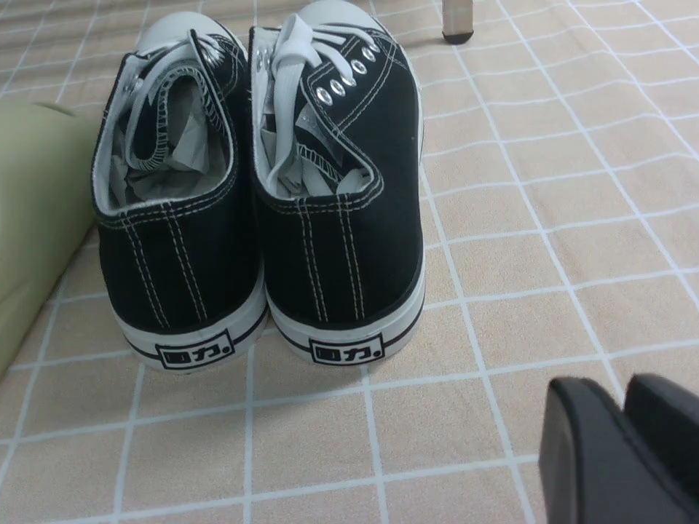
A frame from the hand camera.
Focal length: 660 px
Checking: how far is pixel (694, 301) from my camera right now?
279 mm.

Between pixel (479, 370) and pixel (329, 118), how far is it?
117 mm.

Estimate depth: pixel (479, 370).
266 mm.

